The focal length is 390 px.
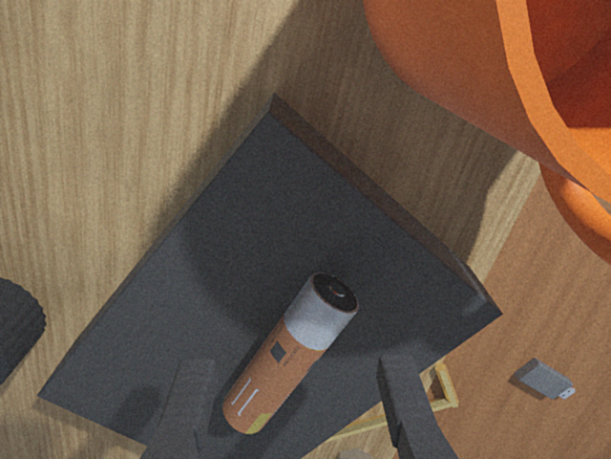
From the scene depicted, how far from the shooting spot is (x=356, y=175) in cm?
13.2

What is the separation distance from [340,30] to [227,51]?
3.8cm

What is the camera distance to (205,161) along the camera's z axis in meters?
0.146

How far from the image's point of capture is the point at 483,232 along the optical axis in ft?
0.534

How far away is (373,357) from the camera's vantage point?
0.150 meters

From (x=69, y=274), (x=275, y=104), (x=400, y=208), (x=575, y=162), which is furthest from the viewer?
(x=69, y=274)

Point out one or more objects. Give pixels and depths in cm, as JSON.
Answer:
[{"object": "box", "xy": [251, 279], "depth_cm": 13.2}, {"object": "battery", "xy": [289, 351], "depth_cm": 12.4}, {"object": "plug", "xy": [544, 380], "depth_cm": 20.0}, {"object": "hex key", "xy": [380, 419], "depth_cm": 21.2}]

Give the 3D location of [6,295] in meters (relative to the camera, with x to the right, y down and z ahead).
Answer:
(-0.126, 0.027, 0.164)

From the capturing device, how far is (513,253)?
0.559ft

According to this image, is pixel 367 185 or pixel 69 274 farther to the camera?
pixel 69 274

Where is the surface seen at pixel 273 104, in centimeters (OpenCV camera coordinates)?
(-1.0, -3.8, 11.7)

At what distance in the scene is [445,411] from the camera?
0.218 m

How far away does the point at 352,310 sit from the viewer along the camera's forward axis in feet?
0.394

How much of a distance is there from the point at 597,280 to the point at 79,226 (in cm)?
22.7

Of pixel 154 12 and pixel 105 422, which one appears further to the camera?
pixel 105 422

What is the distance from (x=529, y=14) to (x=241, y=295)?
0.425 ft

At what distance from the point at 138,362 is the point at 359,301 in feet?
0.287

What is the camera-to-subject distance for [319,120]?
140 mm
